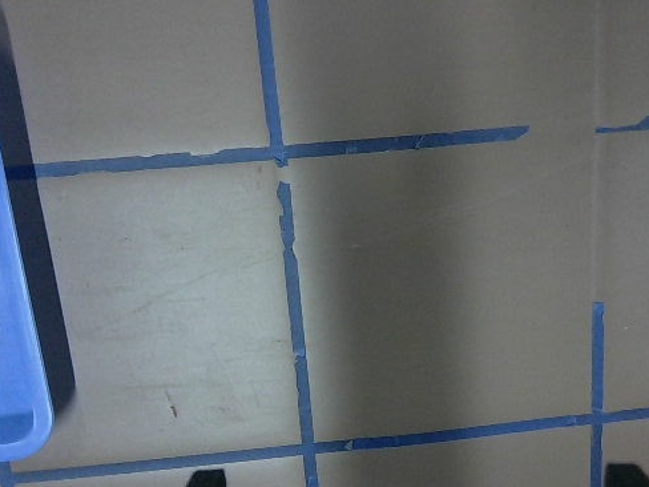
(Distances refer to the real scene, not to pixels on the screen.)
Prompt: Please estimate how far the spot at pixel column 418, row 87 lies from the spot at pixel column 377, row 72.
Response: 32 mm

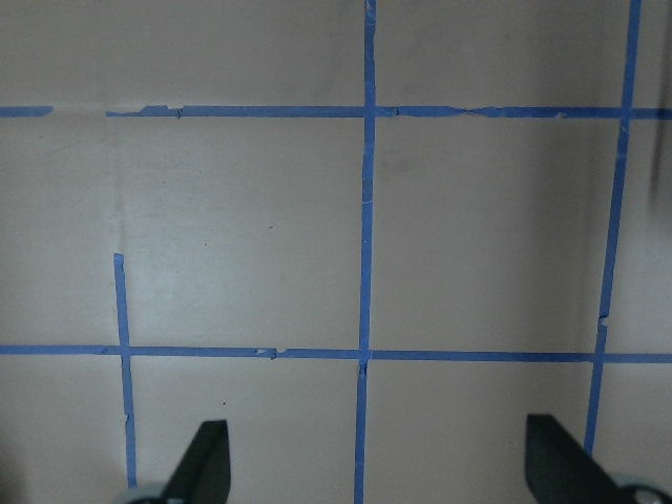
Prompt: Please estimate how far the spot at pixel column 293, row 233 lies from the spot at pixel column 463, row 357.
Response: 214 mm

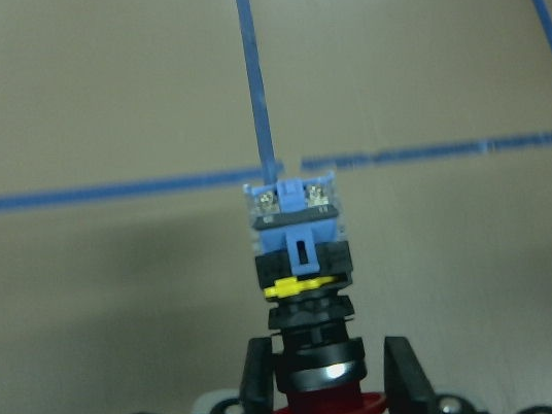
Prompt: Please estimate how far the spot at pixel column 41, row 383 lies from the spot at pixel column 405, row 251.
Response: 230 mm

